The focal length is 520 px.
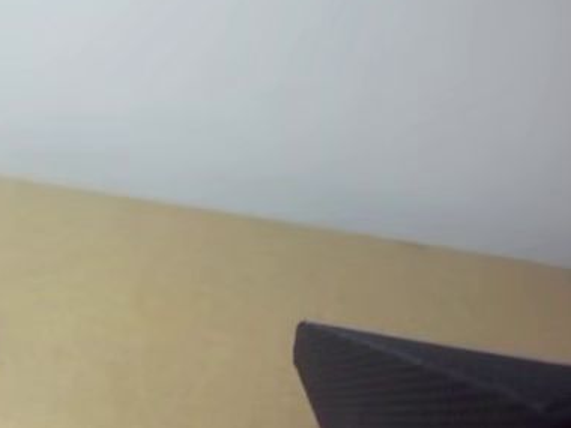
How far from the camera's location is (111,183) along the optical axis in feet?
2.14

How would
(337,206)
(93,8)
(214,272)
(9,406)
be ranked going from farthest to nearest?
(337,206) > (93,8) > (214,272) > (9,406)

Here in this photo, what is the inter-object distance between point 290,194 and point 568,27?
0.55m

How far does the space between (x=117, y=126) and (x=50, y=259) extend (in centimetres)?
32.1

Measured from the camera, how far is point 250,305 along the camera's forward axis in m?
0.37

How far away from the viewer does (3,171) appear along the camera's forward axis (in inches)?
24.02

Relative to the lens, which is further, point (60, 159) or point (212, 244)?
point (60, 159)

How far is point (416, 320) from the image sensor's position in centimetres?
41.9

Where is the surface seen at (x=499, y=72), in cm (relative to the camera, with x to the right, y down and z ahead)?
(33.6, -20.4, 72.3)

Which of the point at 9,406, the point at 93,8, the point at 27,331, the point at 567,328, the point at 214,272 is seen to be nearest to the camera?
the point at 9,406

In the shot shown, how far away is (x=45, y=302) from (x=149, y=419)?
112 mm

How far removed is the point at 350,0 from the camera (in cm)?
63.7

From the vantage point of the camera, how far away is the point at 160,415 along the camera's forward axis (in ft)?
0.80

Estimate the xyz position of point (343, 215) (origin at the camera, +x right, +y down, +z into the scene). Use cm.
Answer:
(8.4, 0.2, 74.5)

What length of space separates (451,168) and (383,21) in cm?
24.1

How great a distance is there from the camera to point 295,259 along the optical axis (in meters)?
0.46

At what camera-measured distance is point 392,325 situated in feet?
1.32

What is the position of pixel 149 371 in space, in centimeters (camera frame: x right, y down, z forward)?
(-7.2, 8.8, 27.1)

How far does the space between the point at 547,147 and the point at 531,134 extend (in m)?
0.05

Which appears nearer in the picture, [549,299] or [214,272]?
[214,272]

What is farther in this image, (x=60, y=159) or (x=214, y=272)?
(x=60, y=159)

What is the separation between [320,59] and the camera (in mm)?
656

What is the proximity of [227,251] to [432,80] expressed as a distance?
0.43 metres
